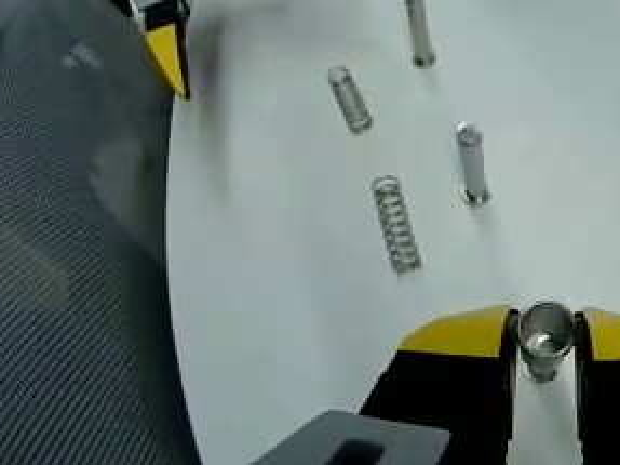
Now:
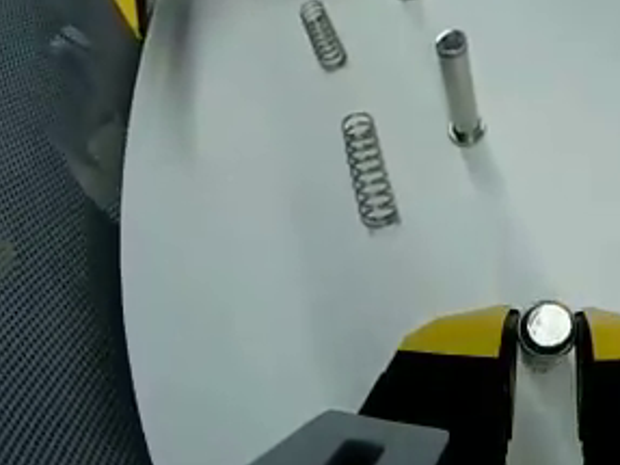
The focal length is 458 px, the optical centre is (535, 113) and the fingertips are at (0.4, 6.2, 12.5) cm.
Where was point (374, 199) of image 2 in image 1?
[402, 249]
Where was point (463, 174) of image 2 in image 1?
[473, 228]
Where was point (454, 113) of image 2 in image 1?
[467, 179]
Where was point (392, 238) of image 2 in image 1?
[416, 282]
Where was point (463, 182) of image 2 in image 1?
[474, 235]
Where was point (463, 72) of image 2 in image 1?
[476, 156]
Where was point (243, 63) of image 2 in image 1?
[274, 117]
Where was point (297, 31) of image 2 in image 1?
[325, 94]
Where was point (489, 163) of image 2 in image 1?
[495, 220]
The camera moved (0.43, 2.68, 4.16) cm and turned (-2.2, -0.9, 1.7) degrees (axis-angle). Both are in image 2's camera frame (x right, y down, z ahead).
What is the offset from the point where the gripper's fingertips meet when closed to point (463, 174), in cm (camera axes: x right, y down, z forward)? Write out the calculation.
Match in image 1: (473, 228)
Lens distortion: too large to triangulate
Depth ≈ 19.6 cm
Right of the camera = (x − centre x) × depth / focal length = (463 − 535) × 19.6 / 458 = -3.1 cm
Down from the camera = (y − centre y) × depth / focal length = (174 − 113) × 19.6 / 458 = 2.6 cm
Offset = (right, down, depth) − fingertips = (-3.1, 2.6, 19.6) − (0.4, 6.2, 12.5) = (-3.5, -3.6, 7.1) cm
Would closing now pinch that exact spot? no
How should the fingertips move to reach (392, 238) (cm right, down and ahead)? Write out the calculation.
Match in image 1: (416, 282)
Lens distortion: large, but it has little effect on this depth
Without the rotation = (416, 282) rotated by (2.2, 0.9, -1.7) degrees = (430, 265)
Shift in x = 430 − 392 = 38 px
Pixels from centre = 430 − 535 = -105 px
Depth = (focal length × move right − pixels from centre × move ahead) / shift = (458 × 0.43 − (-105) × 4.16) / 38 = (196.94 − (-436.8)) / 38 = 633.74 / 38 = 16.7 cm
Right of the camera ≈ -5.6 cm
Down from the camera ≈ 4.9 cm
Offset = (right, down, depth) − fingertips = (-5.6, 4.9, 16.7) − (0.4, 6.2, 12.5) = (-6.0, -1.3, 4.2) cm
Would closing now pinch that exact spot? no
